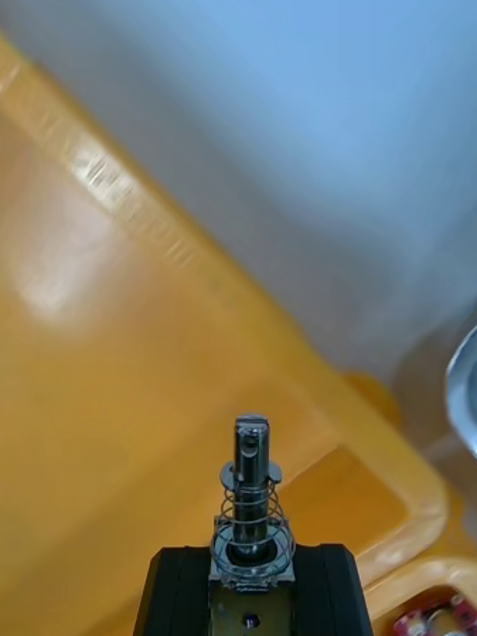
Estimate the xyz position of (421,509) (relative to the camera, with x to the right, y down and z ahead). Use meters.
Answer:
(0.067, 0.070, 0.203)

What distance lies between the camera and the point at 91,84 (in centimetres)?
22.5

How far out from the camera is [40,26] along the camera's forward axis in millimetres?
219

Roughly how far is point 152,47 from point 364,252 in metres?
0.121

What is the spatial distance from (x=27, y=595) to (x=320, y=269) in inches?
10.08

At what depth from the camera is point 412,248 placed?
9.30 inches

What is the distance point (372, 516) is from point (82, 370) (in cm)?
14.8

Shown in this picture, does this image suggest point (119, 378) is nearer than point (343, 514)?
No

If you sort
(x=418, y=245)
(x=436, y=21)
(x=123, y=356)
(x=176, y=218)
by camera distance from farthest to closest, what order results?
(x=123, y=356), (x=418, y=245), (x=436, y=21), (x=176, y=218)

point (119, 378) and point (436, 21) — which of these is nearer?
point (436, 21)

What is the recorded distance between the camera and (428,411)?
26.2 cm

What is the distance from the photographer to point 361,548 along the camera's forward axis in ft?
0.710

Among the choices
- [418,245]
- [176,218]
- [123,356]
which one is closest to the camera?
[176,218]

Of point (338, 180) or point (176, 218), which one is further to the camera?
point (338, 180)

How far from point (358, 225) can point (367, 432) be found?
3.54 inches

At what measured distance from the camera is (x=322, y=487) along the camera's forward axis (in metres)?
0.265

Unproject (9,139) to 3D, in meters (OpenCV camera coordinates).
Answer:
(-0.097, -0.076, 0.235)

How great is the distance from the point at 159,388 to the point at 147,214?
12.0cm

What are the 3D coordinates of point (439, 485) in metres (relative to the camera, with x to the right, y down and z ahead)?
(0.072, 0.060, 0.198)

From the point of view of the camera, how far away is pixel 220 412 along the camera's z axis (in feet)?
0.898

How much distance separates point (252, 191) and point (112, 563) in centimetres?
21.9

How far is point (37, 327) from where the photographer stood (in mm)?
266

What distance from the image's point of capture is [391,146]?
0.222m
